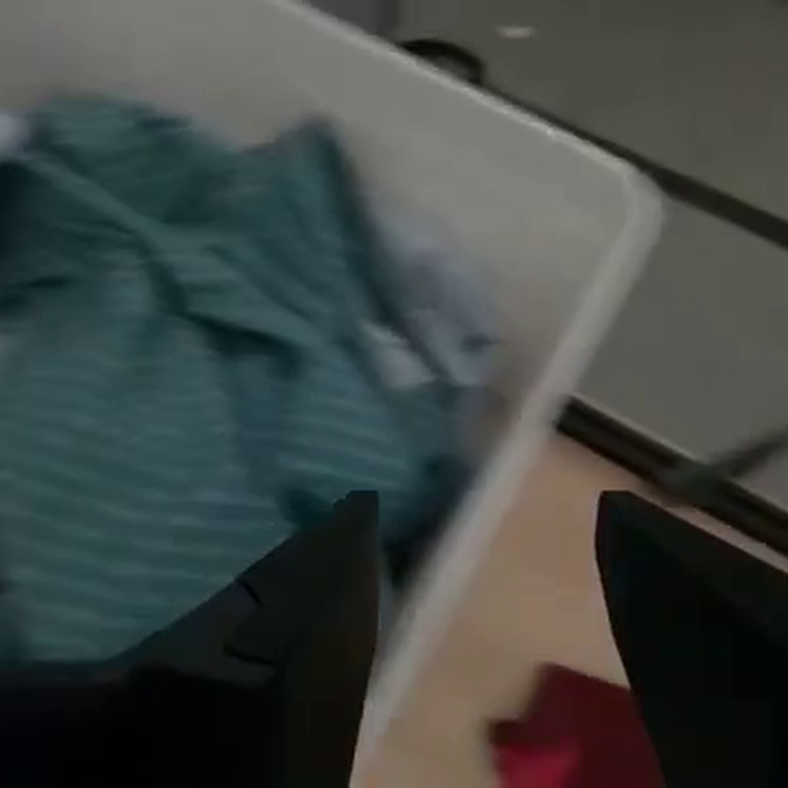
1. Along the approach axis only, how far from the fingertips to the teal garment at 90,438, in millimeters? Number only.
131
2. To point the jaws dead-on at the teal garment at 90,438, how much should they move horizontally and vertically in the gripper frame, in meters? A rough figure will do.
left 0.13; down 0.05
